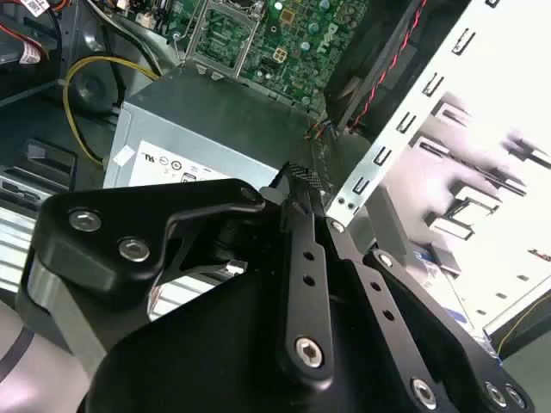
Depth-wise, which is further back, point x=523, y=61 or point x=216, y=231? Answer in a sentence. Answer: From the camera's viewpoint, the farther of point x=523, y=61 and point x=216, y=231 is point x=523, y=61.
Is point x=174, y=207 at less than 20 cm from the camera? True or false? Answer: true
Compute the depth of point x=127, y=209 in camera coordinates. Report lengths in cm. Answer in a sentence. Answer: Looking through the camera, point x=127, y=209 is about 8.5 cm away.
Estimate depth: point x=461, y=374. Report lengths in cm. Answer in a sentence. Answer: Along the camera's viewing axis, point x=461, y=374 is 8.5 cm out.
Which is nearer to the camera, would you say: point x=428, y=91 or point x=77, y=249? Answer in a sentence. Answer: Point x=428, y=91 and point x=77, y=249 differ in depth, and the closer of them is point x=77, y=249.
Taking depth into account, what's the distance between point x=523, y=61 and point x=461, y=374 in cm? Answer in a sentence. Answer: A straight line from point x=523, y=61 to point x=461, y=374 would be 35.1 cm long.
